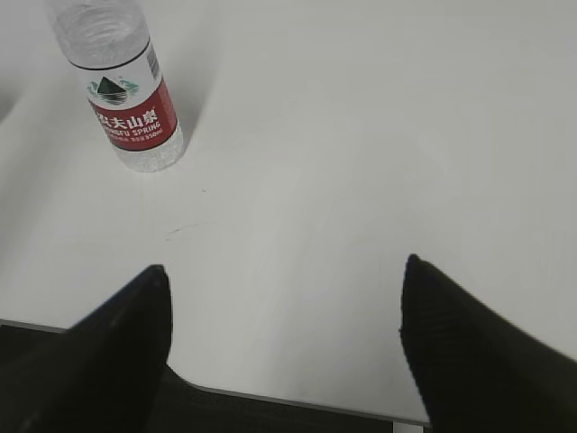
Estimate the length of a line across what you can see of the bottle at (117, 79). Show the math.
True size ≈ 5.8 cm
Opposite edges: (85, 91), (158, 65)
Size in pixels = √((158 - 85)² + (91 - 65)²) = 77 px
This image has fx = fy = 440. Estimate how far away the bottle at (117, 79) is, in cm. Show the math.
Depth = focal length · true size / size in pixels = 440 · 5.8 / 77 = 33.1 cm
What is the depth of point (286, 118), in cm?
46.2
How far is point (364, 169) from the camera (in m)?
0.42
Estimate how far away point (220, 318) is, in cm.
34.3
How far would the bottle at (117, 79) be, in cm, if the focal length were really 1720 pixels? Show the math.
Depth = focal length · true size / size in pixels = 1720 · 5.8 / 77 = 129.6 cm
